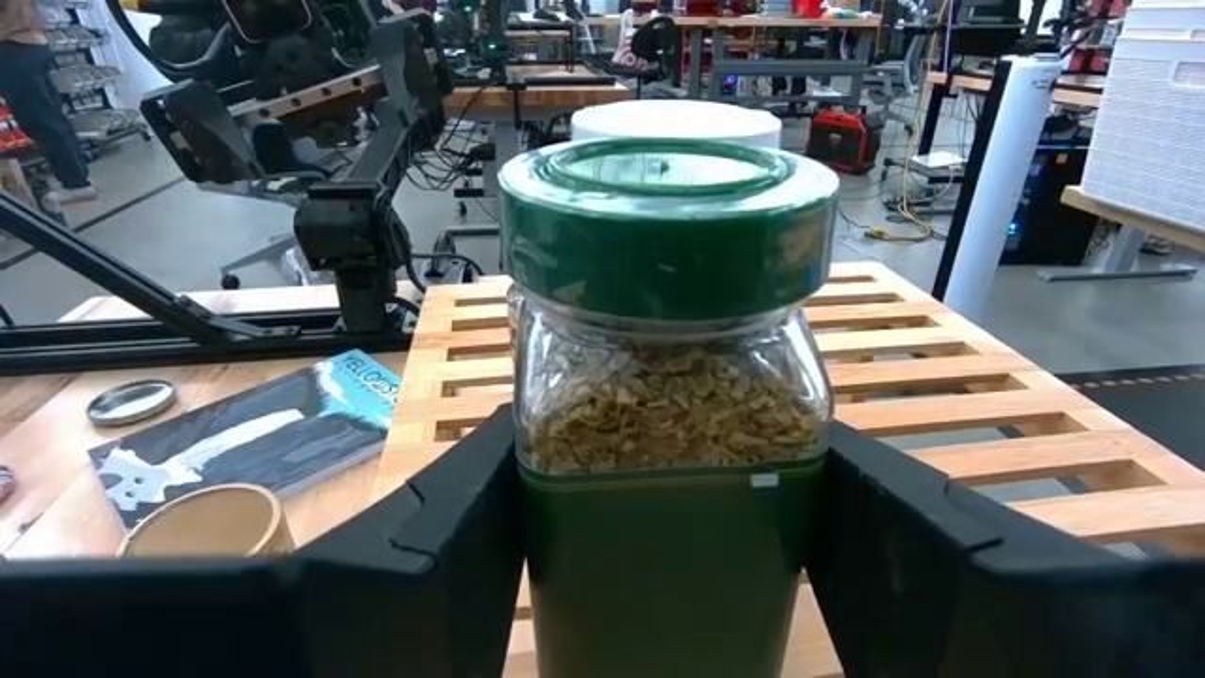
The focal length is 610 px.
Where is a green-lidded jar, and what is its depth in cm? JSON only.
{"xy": [667, 234], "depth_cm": 6.2}
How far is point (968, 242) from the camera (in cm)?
192.5
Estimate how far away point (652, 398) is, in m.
0.071
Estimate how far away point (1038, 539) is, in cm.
6.2
